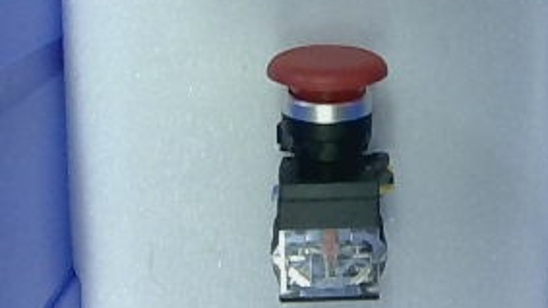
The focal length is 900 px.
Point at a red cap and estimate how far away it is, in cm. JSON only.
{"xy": [316, 72], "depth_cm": 27.1}
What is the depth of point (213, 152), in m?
0.309
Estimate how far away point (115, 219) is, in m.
0.312
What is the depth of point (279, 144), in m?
0.292
